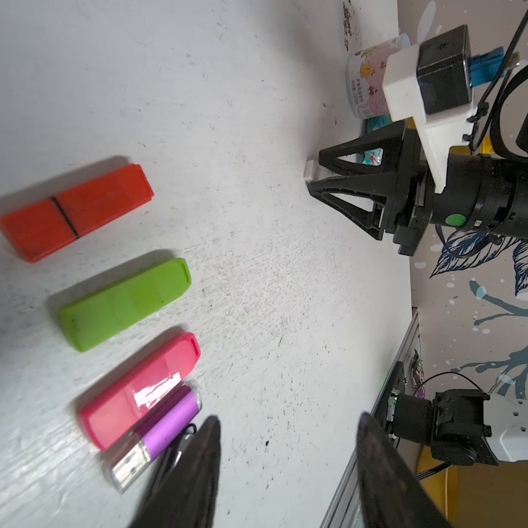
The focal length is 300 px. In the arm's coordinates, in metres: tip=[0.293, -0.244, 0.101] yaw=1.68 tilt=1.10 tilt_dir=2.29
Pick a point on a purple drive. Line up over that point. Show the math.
Purple drive: at (171, 423)
Spot straight below the gripper: (145, 382)
Offset right in the picture ~ 0.015 m
Offset up in the picture ~ -0.023 m
Picture right, in the arm's axes = (cos(yaw), sin(yaw)) = (cos(1.68), sin(1.68)) = (-0.109, 0.994)
Picture up, in the arm's axes = (-sin(yaw), cos(yaw)) = (-0.994, -0.109)
Move = offset right * picture right + offset up * picture up = 0.015 * (-0.109, 0.994) + (-0.023) * (-0.994, -0.109) = (0.021, 0.017) m
Target = tip + move = (0.293, -0.244) + (0.021, 0.017) = (0.314, -0.227) m
Distance to move = sqrt(0.021**2 + 0.017**2) = 0.027 m
Already lined up (within 0.02 m)? 0.027 >= 0.02, so no
